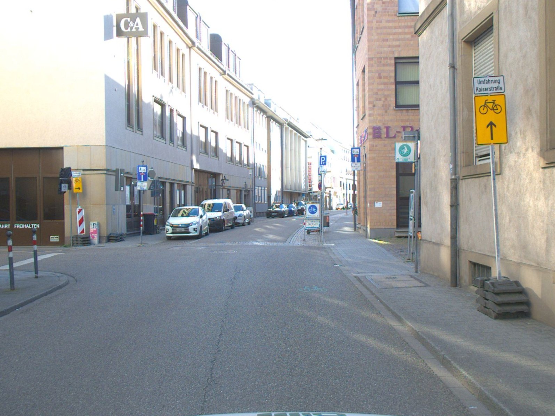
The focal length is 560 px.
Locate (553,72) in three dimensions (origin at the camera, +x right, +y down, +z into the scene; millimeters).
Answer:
(3284, -1536, 6700)

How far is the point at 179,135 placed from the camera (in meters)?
36.3

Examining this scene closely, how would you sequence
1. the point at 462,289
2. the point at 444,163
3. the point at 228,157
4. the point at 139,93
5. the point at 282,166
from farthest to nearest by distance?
the point at 282,166 → the point at 228,157 → the point at 139,93 → the point at 444,163 → the point at 462,289

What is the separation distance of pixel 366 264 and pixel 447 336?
808 centimetres

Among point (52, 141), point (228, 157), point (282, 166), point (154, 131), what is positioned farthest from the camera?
point (282, 166)

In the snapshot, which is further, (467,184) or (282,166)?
(282,166)

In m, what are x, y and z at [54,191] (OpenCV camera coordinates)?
(-9.29, -0.67, 23.30)

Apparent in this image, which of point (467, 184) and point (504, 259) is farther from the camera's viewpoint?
point (467, 184)

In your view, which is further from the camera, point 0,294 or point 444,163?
point 444,163

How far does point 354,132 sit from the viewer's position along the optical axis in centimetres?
3001

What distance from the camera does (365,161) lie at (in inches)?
952

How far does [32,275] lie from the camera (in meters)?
13.1

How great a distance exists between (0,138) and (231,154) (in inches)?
1114

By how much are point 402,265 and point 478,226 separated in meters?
5.02

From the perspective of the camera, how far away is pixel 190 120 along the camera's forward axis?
38674 millimetres

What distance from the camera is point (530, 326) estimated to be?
22.0 ft

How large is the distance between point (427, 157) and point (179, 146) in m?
25.6

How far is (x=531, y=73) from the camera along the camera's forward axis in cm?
707

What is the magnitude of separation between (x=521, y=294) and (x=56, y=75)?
72.2 feet

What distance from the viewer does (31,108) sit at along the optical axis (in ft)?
78.7

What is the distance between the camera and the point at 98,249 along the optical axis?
66.8 feet

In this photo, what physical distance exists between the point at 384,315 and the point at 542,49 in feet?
12.6

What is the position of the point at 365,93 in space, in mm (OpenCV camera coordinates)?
(4143, -5121, 26352)
